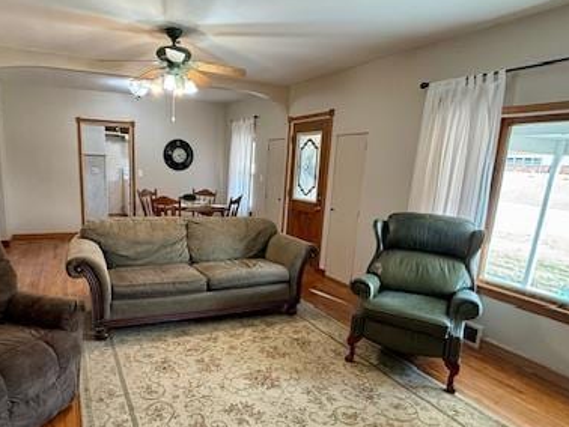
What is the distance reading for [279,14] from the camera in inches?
119

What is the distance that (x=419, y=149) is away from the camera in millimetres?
3774

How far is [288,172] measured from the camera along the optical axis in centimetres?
578

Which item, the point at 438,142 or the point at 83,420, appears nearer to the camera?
the point at 83,420

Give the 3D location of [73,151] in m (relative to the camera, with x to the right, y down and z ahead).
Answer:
(-3.71, -1.07, 6.32)

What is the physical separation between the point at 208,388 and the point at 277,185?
4.10 meters

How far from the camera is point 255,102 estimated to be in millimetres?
6713

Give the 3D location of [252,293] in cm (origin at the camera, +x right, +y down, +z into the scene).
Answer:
(-32, 75, 343)

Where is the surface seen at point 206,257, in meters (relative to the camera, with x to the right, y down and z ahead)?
(-0.80, 0.46, 3.72)

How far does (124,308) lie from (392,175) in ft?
9.63

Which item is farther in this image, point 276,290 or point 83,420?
point 276,290

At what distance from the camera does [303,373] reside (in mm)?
2608

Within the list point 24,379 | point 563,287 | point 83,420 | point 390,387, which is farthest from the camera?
point 563,287

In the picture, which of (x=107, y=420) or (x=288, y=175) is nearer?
(x=107, y=420)

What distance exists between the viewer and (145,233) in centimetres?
344

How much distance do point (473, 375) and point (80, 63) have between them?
15.4 ft

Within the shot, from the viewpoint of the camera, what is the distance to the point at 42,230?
6.25 meters

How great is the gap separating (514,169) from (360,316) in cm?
174

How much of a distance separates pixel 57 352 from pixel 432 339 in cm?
231

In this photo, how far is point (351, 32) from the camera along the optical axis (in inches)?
136

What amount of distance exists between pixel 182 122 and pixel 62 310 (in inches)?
232

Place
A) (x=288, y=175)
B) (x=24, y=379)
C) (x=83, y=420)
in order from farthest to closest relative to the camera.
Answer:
(x=288, y=175)
(x=83, y=420)
(x=24, y=379)

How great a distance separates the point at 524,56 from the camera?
3170 millimetres
